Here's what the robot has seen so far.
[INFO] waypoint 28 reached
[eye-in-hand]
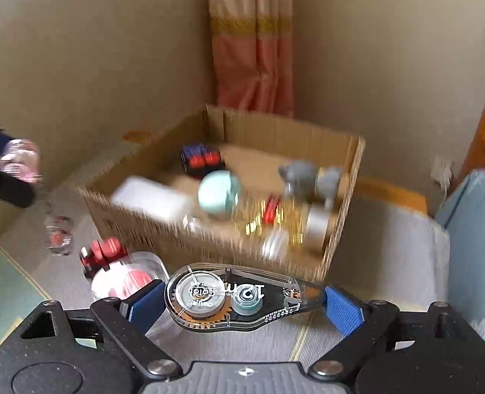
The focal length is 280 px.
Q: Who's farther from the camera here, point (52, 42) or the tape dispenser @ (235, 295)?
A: point (52, 42)
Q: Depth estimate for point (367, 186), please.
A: 39.1 centimetres
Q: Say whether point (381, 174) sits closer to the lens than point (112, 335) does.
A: no
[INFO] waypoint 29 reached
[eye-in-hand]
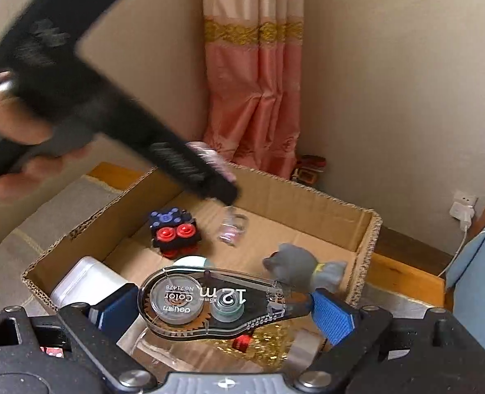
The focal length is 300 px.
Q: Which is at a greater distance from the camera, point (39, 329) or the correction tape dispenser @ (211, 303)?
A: the correction tape dispenser @ (211, 303)
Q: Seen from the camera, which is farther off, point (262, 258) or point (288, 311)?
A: point (262, 258)
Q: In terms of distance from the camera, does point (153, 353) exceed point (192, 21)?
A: no
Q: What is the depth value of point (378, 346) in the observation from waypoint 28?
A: 6.3 centimetres
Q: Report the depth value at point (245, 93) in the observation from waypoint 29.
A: 73.1 centimetres
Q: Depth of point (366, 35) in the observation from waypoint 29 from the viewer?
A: 77.2 centimetres
